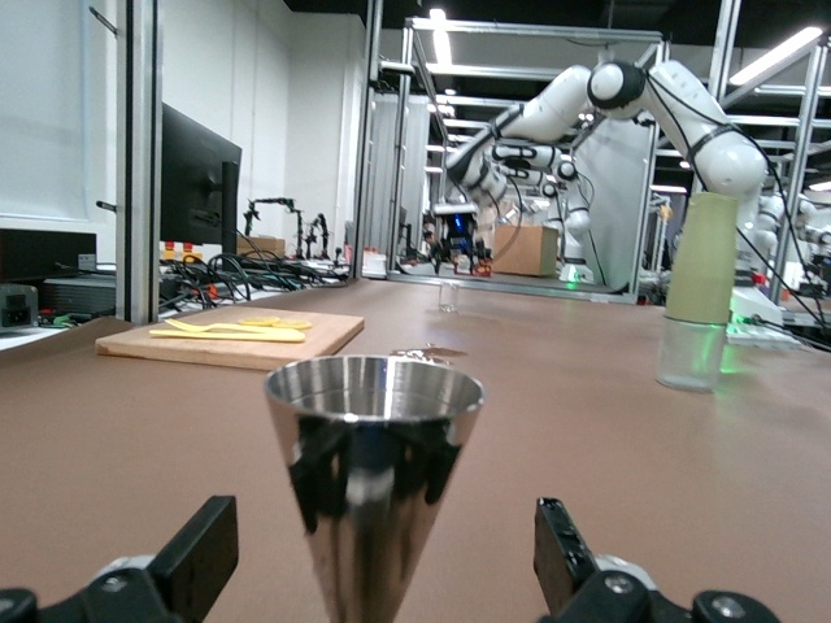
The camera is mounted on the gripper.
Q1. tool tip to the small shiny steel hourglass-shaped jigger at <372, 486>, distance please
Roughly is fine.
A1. around 5 cm

